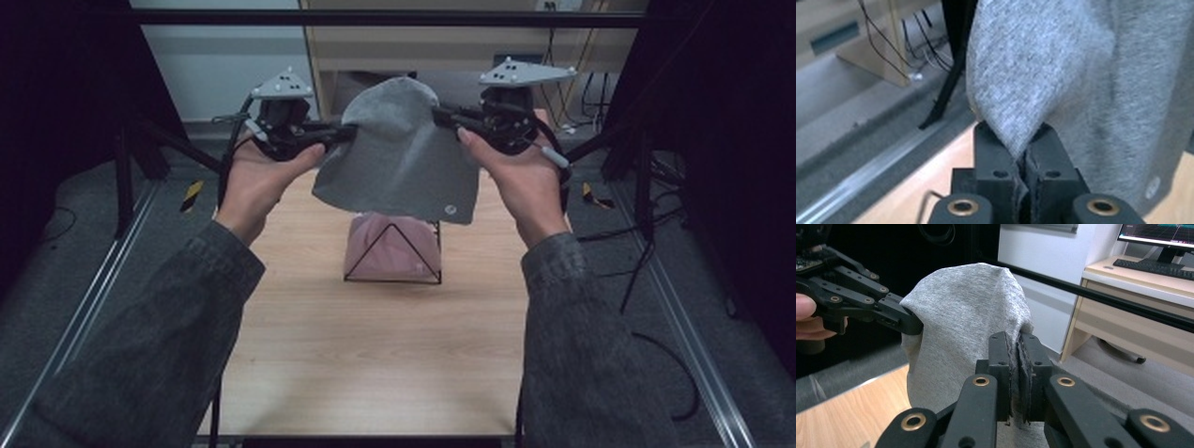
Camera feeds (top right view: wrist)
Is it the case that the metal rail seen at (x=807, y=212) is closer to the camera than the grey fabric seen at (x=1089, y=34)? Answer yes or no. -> No
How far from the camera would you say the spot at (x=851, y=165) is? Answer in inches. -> From the viewpoint of this photo, the spot at (x=851, y=165) is 53.5in away.
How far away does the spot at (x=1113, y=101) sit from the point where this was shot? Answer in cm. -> The spot at (x=1113, y=101) appears at a camera distance of 15.6cm.
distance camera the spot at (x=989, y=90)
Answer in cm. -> The z-distance from the camera to the spot at (x=989, y=90) is 10.2cm.
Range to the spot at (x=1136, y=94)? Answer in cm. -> Seen from the camera, the spot at (x=1136, y=94) lies at a depth of 15.6cm.
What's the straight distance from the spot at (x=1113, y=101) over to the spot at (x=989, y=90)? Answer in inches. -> Straight-line distance, the spot at (x=1113, y=101) to the spot at (x=989, y=90): 2.9in.
